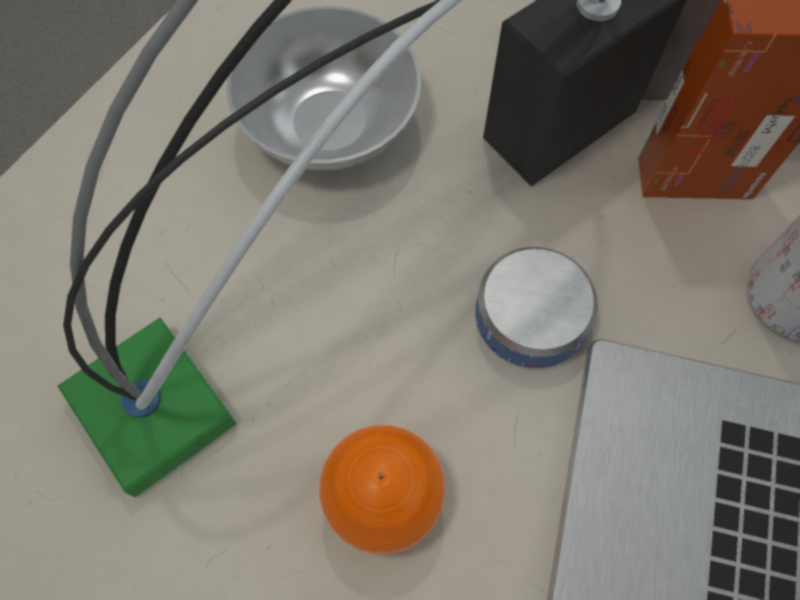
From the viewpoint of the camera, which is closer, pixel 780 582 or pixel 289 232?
pixel 780 582

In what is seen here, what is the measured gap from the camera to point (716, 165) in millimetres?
573

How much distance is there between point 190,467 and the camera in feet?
1.75

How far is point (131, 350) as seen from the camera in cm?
54.0

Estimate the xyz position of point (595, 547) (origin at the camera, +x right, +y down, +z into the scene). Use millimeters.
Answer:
(127, 161, 501)

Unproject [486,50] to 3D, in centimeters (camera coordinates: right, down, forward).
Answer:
(7.6, -21.9, 67.7)

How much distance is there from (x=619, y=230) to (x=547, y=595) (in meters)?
0.28

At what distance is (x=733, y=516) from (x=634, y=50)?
0.32 metres

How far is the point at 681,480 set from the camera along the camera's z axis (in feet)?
1.70

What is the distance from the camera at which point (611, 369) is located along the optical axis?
1.799 feet

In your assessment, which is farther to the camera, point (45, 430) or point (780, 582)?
point (45, 430)

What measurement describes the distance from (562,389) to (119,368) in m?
0.30

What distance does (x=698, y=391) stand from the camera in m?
0.54

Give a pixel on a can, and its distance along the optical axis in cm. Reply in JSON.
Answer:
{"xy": [535, 307], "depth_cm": 54.2}

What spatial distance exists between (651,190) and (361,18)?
0.889 feet

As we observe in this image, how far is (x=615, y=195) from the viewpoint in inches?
24.35

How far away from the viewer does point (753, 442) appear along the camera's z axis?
527 mm

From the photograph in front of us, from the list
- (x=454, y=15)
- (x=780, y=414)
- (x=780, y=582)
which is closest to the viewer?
(x=780, y=582)
